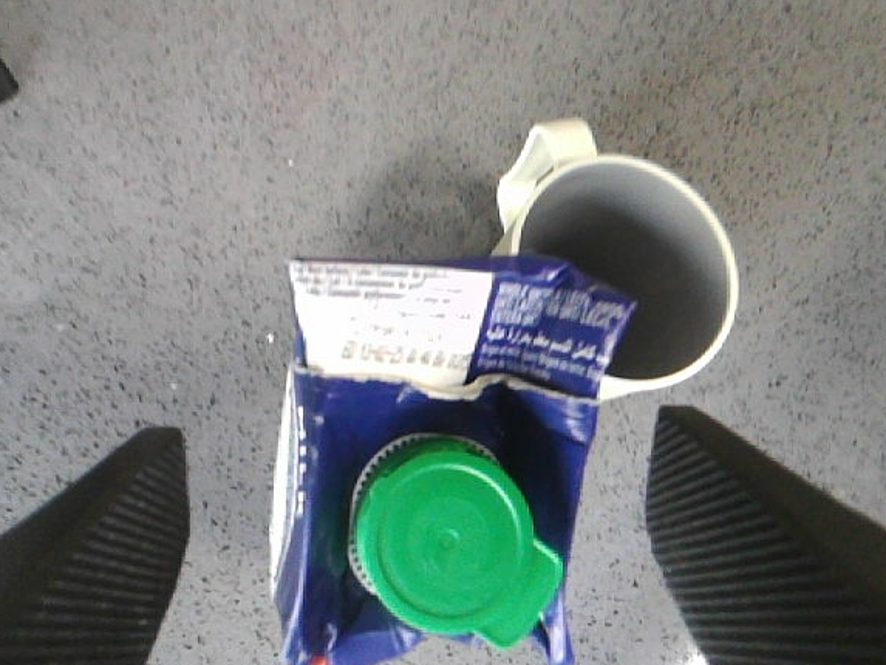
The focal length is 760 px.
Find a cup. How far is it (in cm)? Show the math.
Position in the image: (617, 215)
Endpoints: (530, 131), (701, 368)
Apparent size = √((701 - 530)² + (368 - 131)²) = 292 px
True size ≈ 11.0 cm
Distance = focal length × true size / apparent size = 760 × 11.0 / 292 = 28.6 cm
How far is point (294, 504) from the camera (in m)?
0.145
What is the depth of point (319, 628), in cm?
14.3
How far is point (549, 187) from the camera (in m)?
0.274
